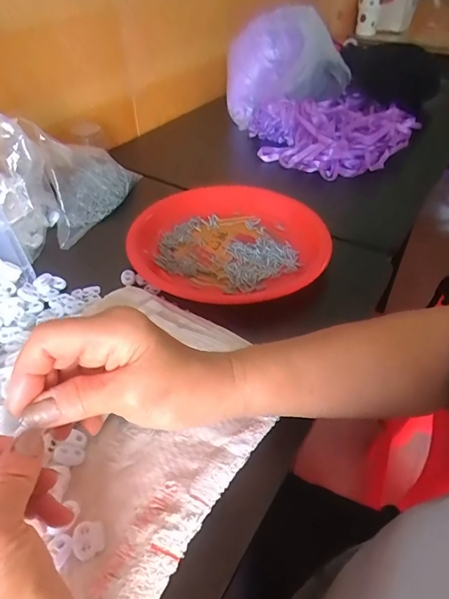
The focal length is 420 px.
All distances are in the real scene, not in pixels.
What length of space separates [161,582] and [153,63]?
862mm

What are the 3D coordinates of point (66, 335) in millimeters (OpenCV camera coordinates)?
(-86, 20, 230)

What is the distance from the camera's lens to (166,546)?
0.258 meters

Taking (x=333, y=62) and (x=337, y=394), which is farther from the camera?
(x=333, y=62)

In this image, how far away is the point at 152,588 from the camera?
0.244 m

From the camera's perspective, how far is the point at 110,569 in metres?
0.252

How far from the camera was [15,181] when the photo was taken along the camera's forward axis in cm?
43.4

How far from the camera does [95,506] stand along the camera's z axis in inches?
11.13

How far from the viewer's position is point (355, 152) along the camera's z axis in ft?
2.179

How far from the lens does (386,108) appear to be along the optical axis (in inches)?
30.31

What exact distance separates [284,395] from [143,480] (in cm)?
11.6

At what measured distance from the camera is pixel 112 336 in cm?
23.3

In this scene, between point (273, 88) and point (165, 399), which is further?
point (273, 88)

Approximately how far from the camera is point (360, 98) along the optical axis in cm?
85.5

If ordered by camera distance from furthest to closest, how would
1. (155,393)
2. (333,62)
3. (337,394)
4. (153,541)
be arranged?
(333,62), (337,394), (153,541), (155,393)

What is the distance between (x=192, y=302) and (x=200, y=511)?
196 mm

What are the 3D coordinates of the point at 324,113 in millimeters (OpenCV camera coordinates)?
(172, -319, 721)

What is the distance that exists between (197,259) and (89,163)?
0.194m

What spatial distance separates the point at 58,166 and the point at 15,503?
1.403 feet

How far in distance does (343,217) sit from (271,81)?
0.952 ft

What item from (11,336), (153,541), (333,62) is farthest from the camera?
(333,62)

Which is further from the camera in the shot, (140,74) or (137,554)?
(140,74)

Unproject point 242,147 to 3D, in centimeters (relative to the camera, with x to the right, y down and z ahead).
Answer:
(3.5, -28.9, 79.9)
